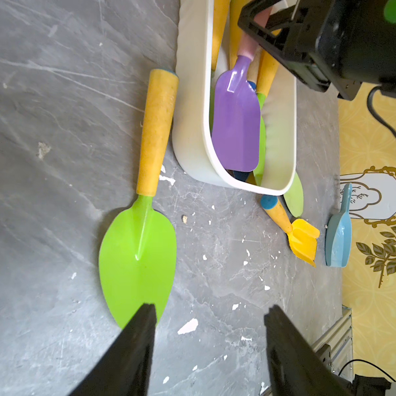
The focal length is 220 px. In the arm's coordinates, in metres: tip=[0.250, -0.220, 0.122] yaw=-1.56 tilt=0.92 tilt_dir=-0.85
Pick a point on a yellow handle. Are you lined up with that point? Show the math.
Yellow handle: pixel (157, 132)
Going straight down, the gripper lands at: (106, 270)
Error right in the image ~ 0.029 m
Error up in the image ~ 0.105 m
Image right, in the arm's axes = (cos(yaw), sin(yaw)) = (cos(-1.56), sin(-1.56)) = (0.011, -1.000)
Image up, in the arm's axes = (-sin(yaw), cos(yaw)) = (1.000, 0.011)
Move = error right * image right + error up * image up = 0.029 * (0.011, -1.000) + 0.105 * (1.000, 0.011) = (0.105, -0.028) m
Goal = tip + move = (0.250, -0.220) + (0.105, -0.028) = (0.355, -0.248) m
Distance to move = sqrt(0.105**2 + (-0.028)**2) = 0.109 m
Lined up (within 0.02 m)? 0.109 >= 0.02, so no
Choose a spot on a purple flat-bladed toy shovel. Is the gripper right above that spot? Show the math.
Purple flat-bladed toy shovel: pixel (236, 126)
Going straight down, the gripper lands at: (106, 270)
Error right in the image ~ 0.122 m
Error up in the image ~ 0.131 m
Image right, in the arm's axes = (cos(yaw), sin(yaw)) = (cos(-1.56), sin(-1.56)) = (0.011, -1.000)
Image up, in the arm's axes = (-sin(yaw), cos(yaw)) = (1.000, 0.011)
Move = error right * image right + error up * image up = 0.122 * (0.011, -1.000) + 0.131 * (1.000, 0.011) = (0.132, -0.121) m
Goal = tip + move = (0.250, -0.220) + (0.132, -0.121) = (0.382, -0.341) m
Distance to move = sqrt(0.132**2 + (-0.121)**2) = 0.179 m
Lined up (within 0.02 m)? 0.179 >= 0.02, so no
